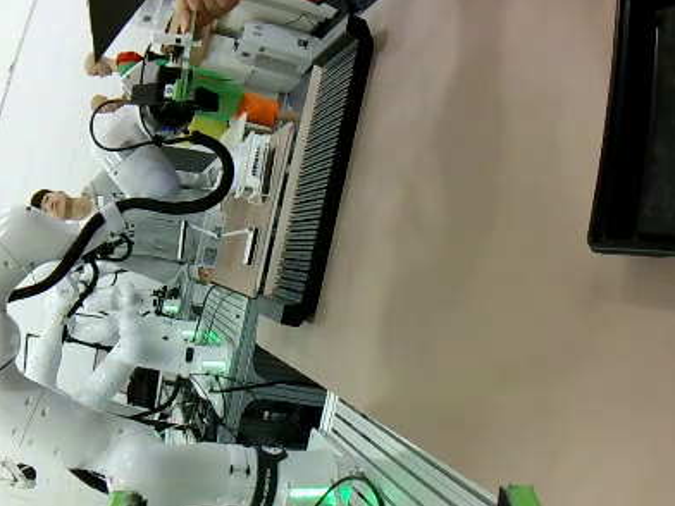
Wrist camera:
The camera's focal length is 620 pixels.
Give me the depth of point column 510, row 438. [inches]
~16.8 in.
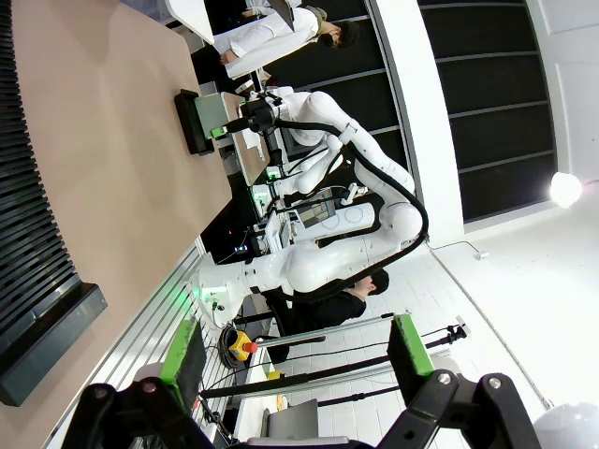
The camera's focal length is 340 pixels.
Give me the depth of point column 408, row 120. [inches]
~169.6 in.
